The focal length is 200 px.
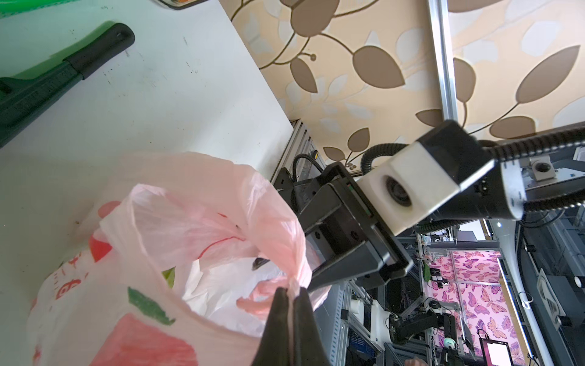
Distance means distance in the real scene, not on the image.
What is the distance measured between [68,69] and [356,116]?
620mm

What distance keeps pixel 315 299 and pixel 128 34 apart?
41.1 centimetres

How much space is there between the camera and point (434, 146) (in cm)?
10.2

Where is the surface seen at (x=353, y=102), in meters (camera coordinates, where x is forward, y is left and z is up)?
(0.617, -0.187, 0.228)

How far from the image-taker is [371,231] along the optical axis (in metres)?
0.16

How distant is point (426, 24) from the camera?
17.68 inches

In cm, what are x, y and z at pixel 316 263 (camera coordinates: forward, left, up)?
(16.5, -1.9, -6.1)

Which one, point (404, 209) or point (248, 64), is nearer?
point (404, 209)

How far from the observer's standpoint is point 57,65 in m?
0.23

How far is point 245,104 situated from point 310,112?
0.26 meters

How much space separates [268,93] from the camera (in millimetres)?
580

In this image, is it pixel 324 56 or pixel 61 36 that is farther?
pixel 324 56

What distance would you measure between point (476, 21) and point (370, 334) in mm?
972

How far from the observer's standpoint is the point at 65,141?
0.24m

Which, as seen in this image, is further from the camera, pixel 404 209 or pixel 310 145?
pixel 310 145

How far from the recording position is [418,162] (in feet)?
0.33

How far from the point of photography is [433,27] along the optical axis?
429mm

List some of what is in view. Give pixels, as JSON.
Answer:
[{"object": "bag", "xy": [189, 222]}]
